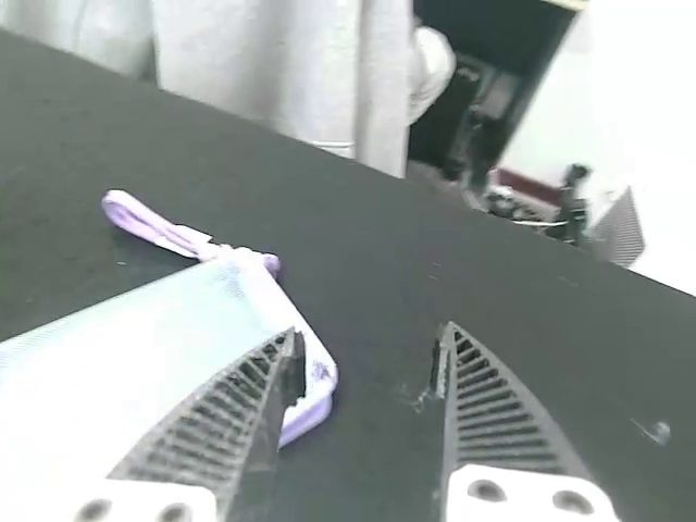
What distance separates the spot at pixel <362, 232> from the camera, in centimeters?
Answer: 40.3 cm
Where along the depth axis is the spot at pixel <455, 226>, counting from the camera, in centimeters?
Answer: 42.5 cm
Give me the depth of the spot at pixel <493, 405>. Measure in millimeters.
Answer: 95 mm
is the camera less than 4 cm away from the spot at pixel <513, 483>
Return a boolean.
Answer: false
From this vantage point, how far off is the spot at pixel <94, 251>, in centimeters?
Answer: 34.5 cm
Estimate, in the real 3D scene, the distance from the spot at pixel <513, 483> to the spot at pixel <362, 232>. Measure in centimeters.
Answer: 33.2 cm
